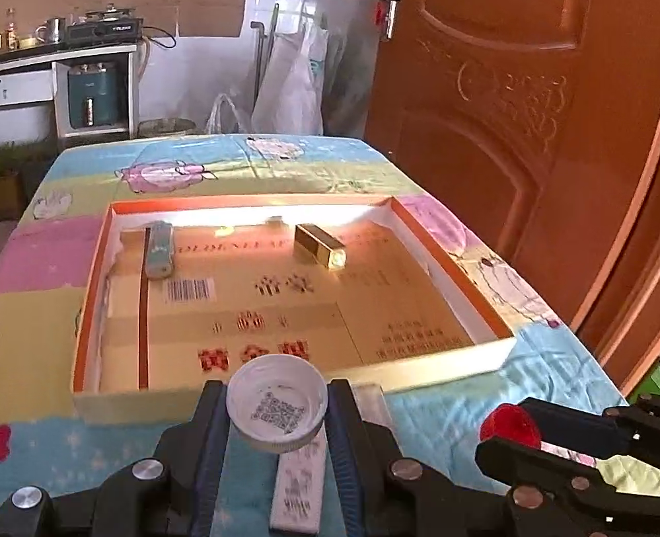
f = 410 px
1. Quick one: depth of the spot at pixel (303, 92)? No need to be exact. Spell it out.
fifty-six inches
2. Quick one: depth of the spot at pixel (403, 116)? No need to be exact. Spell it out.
forty inches
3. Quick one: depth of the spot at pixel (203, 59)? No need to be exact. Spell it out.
seventy-one inches
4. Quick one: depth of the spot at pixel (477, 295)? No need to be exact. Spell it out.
thirteen inches
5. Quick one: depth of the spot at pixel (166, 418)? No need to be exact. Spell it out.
eight inches
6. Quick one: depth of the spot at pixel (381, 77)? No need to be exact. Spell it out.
forty-two inches
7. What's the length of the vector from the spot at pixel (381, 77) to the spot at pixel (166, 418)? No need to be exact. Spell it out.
forty-three inches
